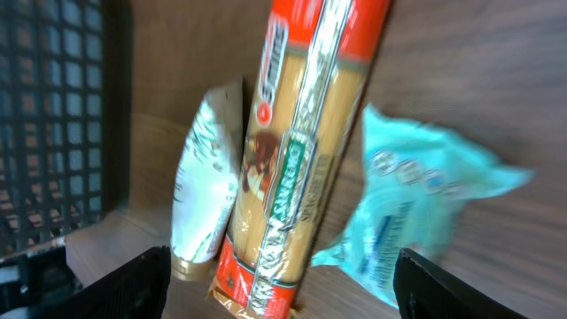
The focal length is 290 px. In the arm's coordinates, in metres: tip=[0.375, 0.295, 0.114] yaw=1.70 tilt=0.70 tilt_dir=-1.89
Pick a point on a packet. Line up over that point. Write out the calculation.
Packet: pixel (431, 171)
Spot straight below the gripper: (372, 203)
Gap right in the image ≈ 0.027 m
Gap up in the image ≈ 0.020 m
Image right, in the arm's axes = (cos(yaw), sin(yaw)) = (cos(1.70), sin(1.70)) = (-0.129, 0.992)
Image up, in the arm's axes = (-sin(yaw), cos(yaw)) = (-0.992, -0.129)
Move = gap right × image right + gap up × image up = 0.027 × (-0.129, 0.992) + 0.020 × (-0.992, -0.129) = (-0.023, 0.024) m
Goal = tip + move = (0.375, 0.295) + (-0.023, 0.024) = (0.352, 0.319) m
Distance to move = √((-0.023)² + 0.024²) = 0.033 m
Already lined up (within 0.02 m)? 0.033 ≥ 0.02, so no
